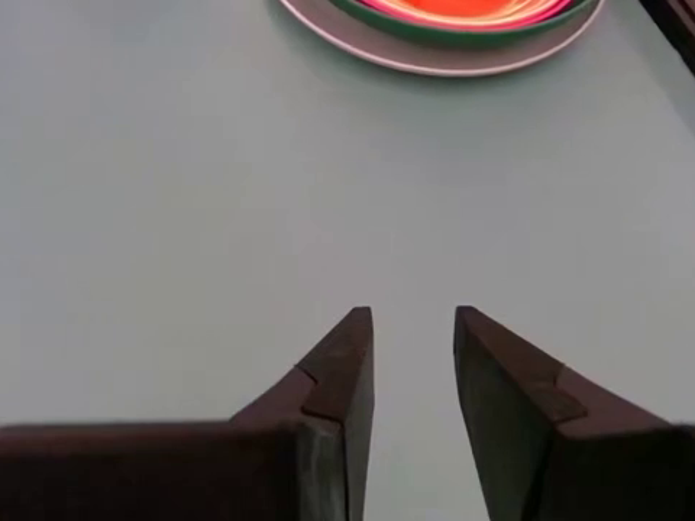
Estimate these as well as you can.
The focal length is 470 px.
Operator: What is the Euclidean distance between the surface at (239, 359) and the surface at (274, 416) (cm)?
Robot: about 18.8 centimetres
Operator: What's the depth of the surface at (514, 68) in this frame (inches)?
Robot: about 11.8 inches
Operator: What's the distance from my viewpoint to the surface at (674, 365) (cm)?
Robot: about 24.5 centimetres
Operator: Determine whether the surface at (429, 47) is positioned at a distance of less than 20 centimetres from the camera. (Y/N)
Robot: N
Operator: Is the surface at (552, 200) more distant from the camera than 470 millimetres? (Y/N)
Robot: N
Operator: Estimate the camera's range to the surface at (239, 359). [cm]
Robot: about 24.2 centimetres
